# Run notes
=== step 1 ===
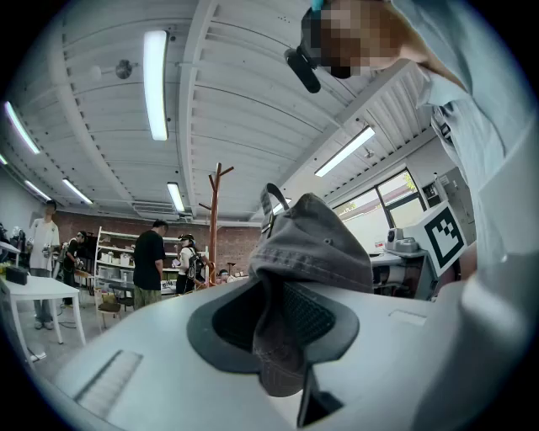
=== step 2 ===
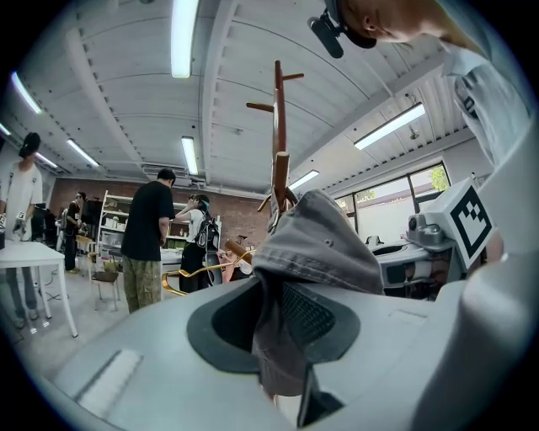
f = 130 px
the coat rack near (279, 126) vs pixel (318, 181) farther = pixel (318, 181)
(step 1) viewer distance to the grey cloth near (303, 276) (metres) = 0.1
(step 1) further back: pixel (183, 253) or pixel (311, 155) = pixel (311, 155)
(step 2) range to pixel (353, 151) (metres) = 2.2
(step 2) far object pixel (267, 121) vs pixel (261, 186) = pixel (261, 186)
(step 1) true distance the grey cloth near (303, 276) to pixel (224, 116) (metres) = 2.0
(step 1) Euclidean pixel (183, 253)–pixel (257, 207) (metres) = 2.7
